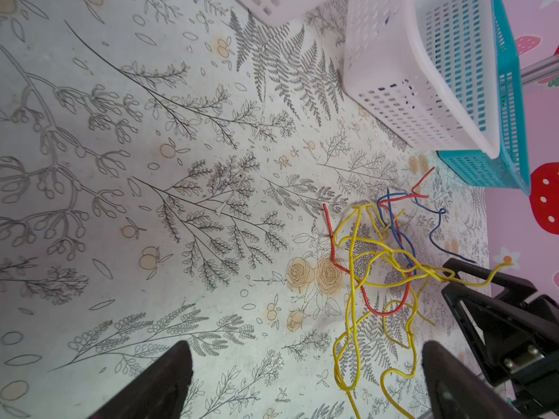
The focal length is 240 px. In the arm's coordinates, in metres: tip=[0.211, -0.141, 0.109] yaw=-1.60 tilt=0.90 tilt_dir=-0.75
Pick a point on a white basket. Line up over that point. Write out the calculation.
White basket: pixel (411, 37)
Where the gripper would land: (215, 313)
Error right in the picture ~ 0.098 m
Error up in the picture ~ 0.194 m
Picture right, in the arm's axes = (cos(yaw), sin(yaw)) = (cos(-1.60), sin(-1.60)) = (-0.029, -1.000)
Picture up, in the arm's axes = (-sin(yaw), cos(yaw)) = (1.000, -0.029)
Move = error right * picture right + error up * picture up = 0.098 * (-0.029, -1.000) + 0.194 * (1.000, -0.029) = (0.191, -0.104) m
Target = tip + move = (0.211, -0.141) + (0.191, -0.104) = (0.402, -0.245) m
Length of the move = sqrt(0.191**2 + (-0.104)**2) = 0.217 m
Lined up before the move (within 0.02 m)? 0.217 >= 0.02, so no
